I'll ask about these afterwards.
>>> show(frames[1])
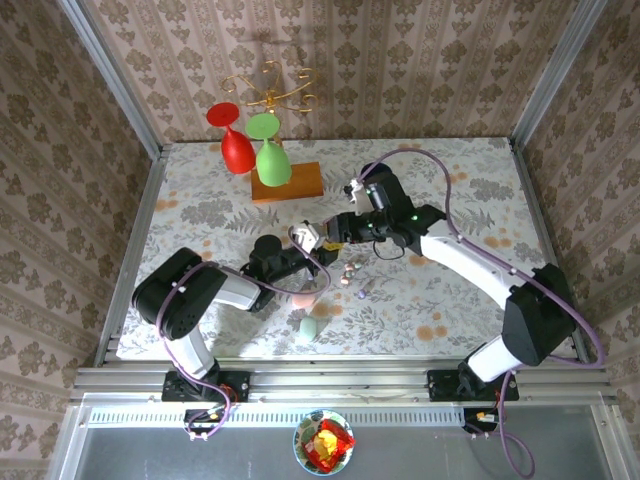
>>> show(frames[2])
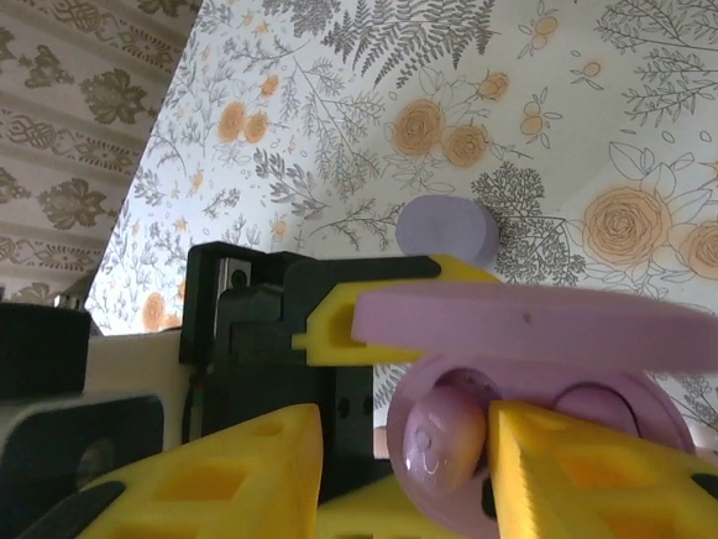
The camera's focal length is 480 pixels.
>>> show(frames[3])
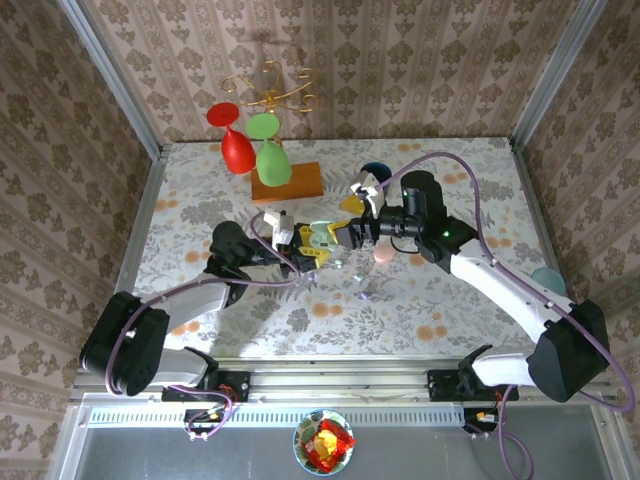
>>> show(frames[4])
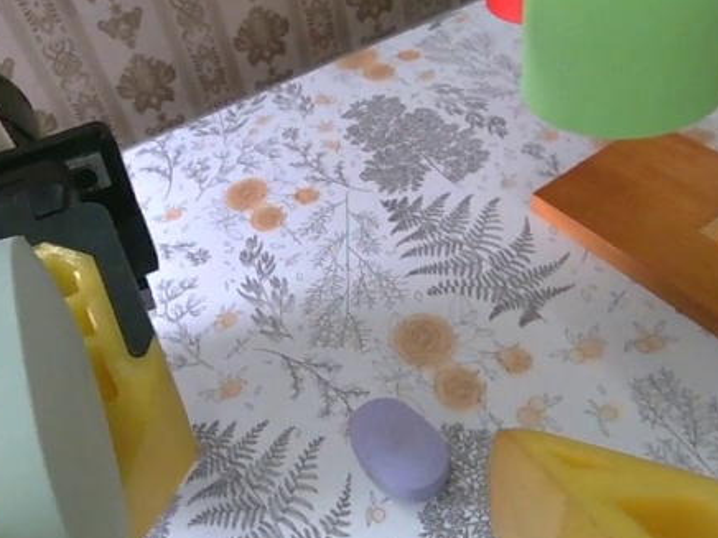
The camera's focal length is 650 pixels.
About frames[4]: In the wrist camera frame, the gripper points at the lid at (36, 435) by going up.
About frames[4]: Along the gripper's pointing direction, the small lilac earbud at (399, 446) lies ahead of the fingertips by 8 in.
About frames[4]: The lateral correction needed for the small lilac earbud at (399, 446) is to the right.
